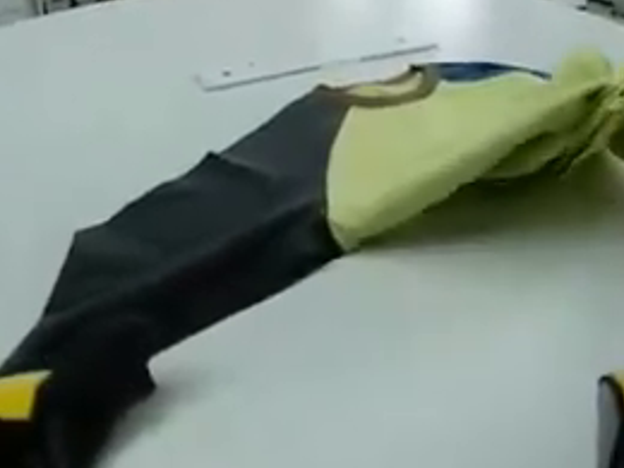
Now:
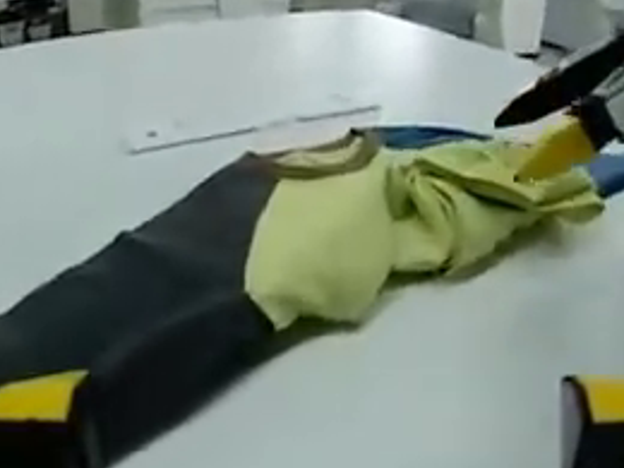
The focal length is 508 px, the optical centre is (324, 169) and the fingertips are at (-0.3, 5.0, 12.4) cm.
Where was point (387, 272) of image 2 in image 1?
[456, 183]
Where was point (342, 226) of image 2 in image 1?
[410, 147]
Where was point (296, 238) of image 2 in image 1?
[369, 157]
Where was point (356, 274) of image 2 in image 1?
[428, 183]
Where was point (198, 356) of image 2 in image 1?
[272, 266]
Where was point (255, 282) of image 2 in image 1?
[334, 194]
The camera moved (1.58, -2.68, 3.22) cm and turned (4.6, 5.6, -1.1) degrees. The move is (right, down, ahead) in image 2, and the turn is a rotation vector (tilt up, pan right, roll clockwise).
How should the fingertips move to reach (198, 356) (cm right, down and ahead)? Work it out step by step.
In image 1: (272, 266)
Lens distortion: too large to triangulate
Depth ≈ 23.1 cm
Right of the camera ≈ -6.2 cm
Down from the camera ≈ 9.1 cm
From the fingertips = (right, down, depth) - fingertips = (-6.2, 9.1, 23.1) - (-0.3, 5.0, 12.4) = (-5.9, 4.1, 10.7) cm
Between the fingers? no
